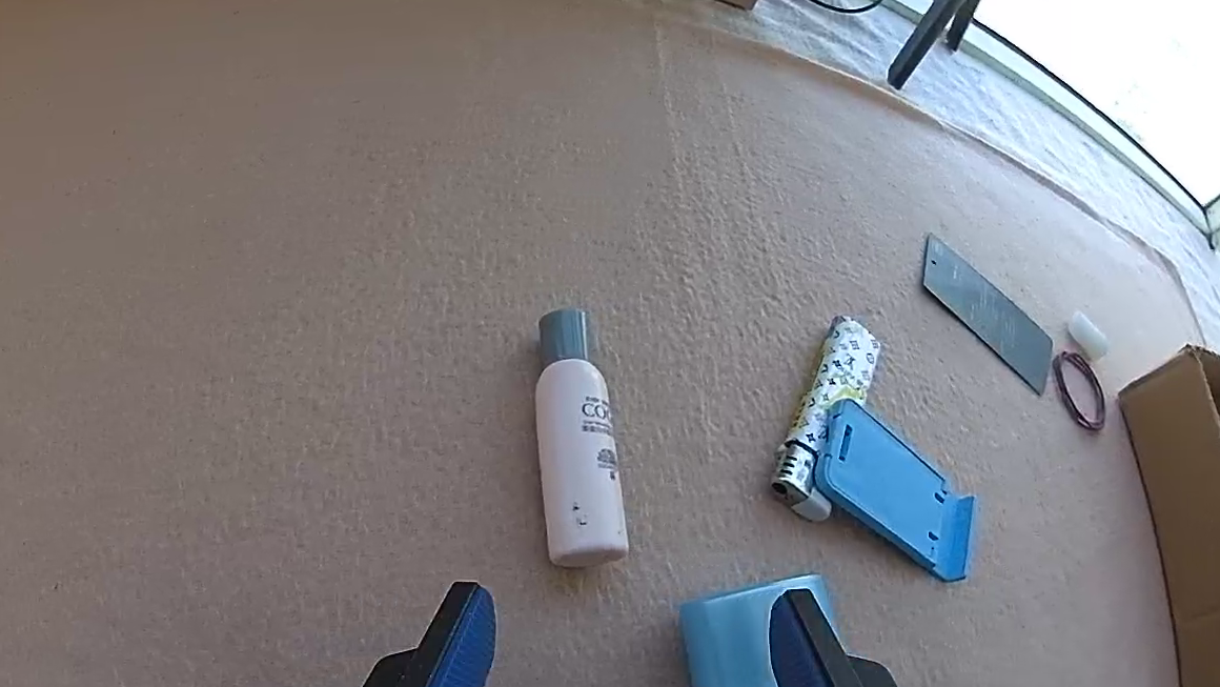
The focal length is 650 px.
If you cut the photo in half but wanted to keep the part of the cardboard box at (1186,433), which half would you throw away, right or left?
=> left
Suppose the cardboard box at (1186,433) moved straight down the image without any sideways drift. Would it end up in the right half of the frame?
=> yes
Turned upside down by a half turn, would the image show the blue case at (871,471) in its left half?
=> yes
